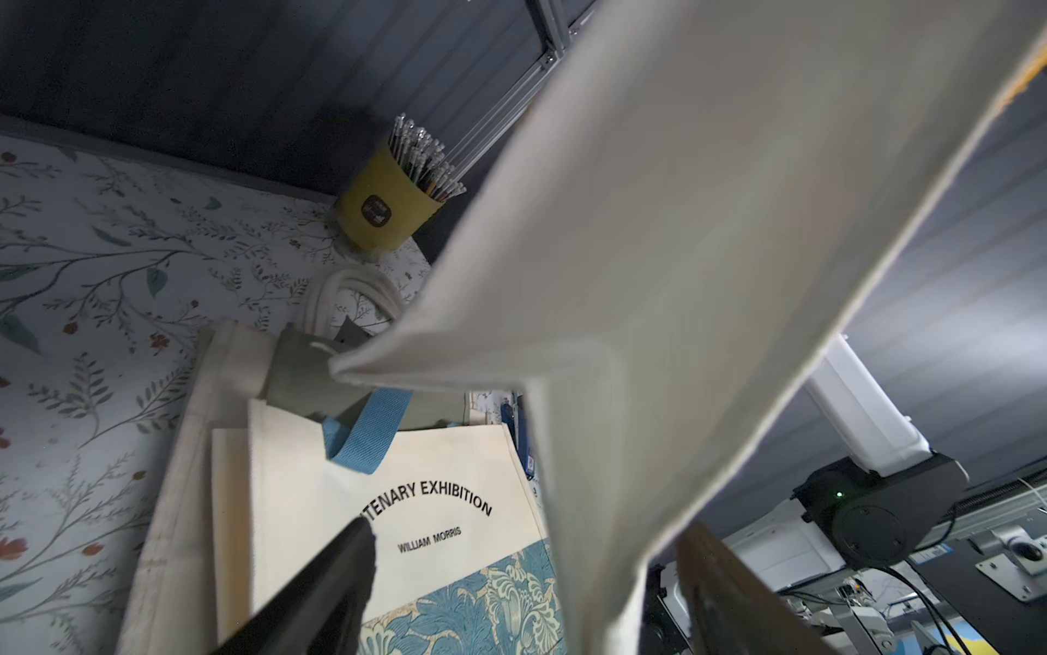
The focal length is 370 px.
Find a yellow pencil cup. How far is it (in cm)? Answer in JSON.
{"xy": [383, 208], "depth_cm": 52.1}
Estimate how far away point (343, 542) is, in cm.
8.3
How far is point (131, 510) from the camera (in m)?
0.237
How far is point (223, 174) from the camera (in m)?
0.450
